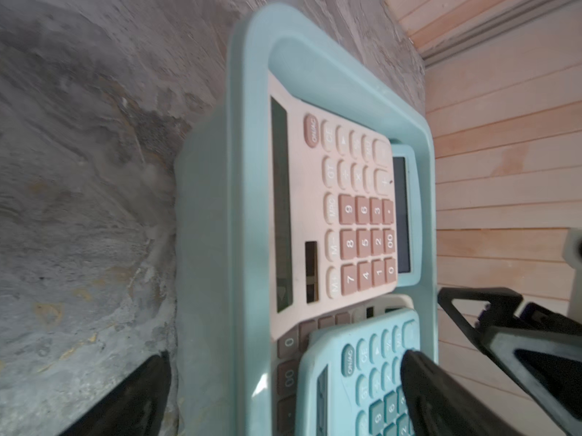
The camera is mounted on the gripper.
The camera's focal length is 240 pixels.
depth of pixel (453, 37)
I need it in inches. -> 24.9 inches
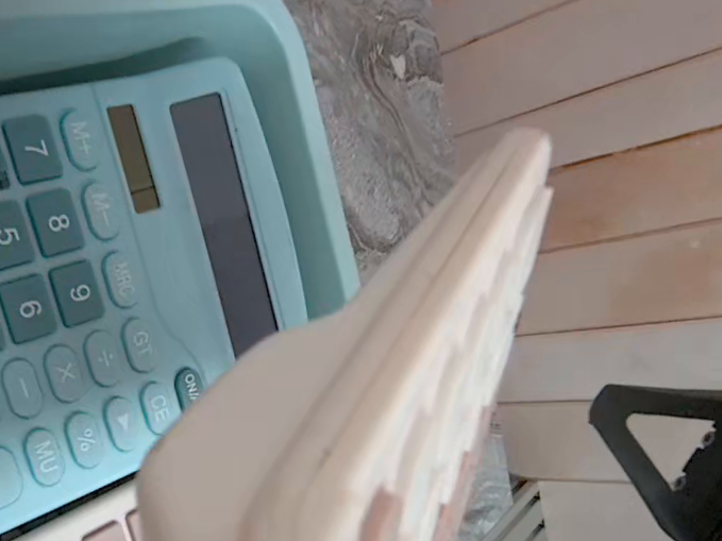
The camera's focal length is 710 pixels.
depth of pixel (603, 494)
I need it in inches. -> 27.5 inches
